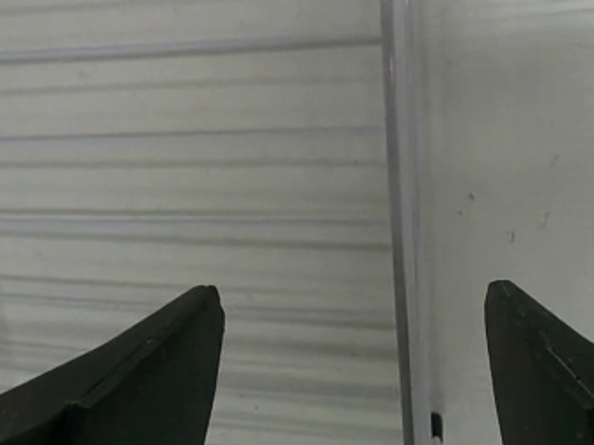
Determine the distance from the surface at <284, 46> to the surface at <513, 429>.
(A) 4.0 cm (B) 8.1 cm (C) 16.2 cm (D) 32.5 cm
C
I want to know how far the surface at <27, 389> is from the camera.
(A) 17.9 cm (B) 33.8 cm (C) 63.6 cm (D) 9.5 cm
D
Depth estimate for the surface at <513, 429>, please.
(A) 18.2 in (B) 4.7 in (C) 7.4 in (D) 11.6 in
B
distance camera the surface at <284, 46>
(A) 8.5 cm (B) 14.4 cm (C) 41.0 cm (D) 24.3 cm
D
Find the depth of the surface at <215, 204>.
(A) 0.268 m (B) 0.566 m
A
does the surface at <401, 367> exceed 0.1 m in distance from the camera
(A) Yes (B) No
A
